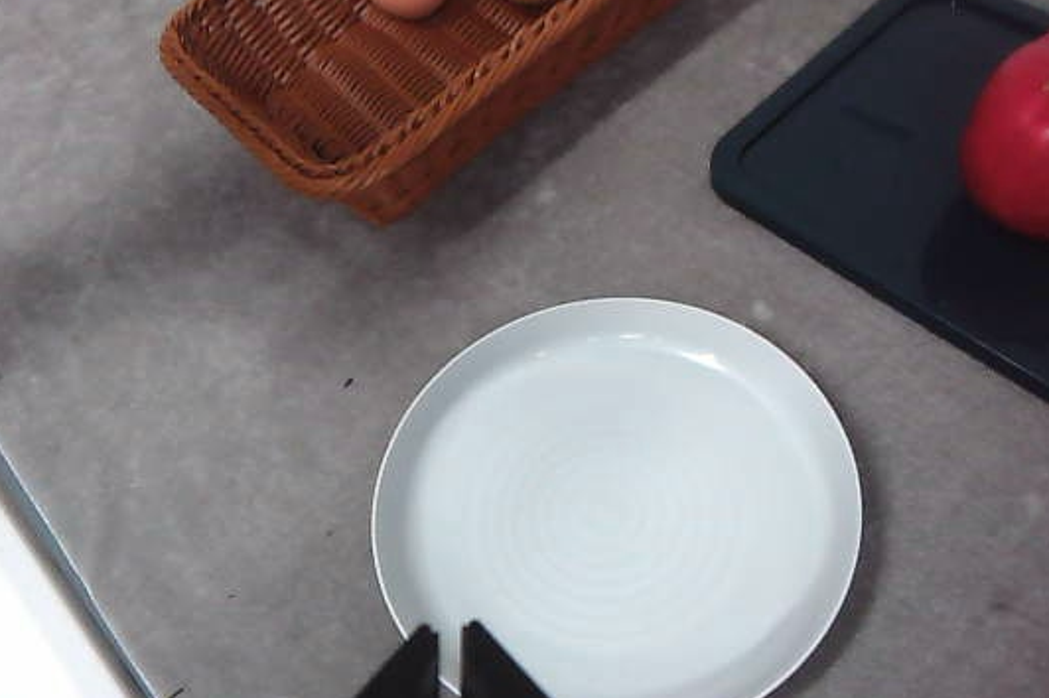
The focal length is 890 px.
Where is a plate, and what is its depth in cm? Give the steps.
Location: (620, 486)
Edge pixels: (395, 432), (843, 596)
Size in the image = √((843 − 395)² + (596 − 432)²) = 477 px
True size ≈ 18.4 cm
Distance = focal length × true size ÷ size in the image = 890 × 18.4 ÷ 477 = 34.3 cm
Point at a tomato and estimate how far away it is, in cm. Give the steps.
Location: (1010, 150)
Edge pixels: (1010, 56), (1010, 227)
Size in the image = 227 − 56 = 171 px
True size ≈ 6.2 cm
Distance = focal length × true size ÷ size in the image = 890 × 6.2 ÷ 171 = 32.3 cm
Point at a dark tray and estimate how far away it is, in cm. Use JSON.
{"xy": [844, 164], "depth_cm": 39.9}
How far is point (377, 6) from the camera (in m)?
0.515
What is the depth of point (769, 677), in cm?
30.1
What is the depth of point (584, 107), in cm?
46.1
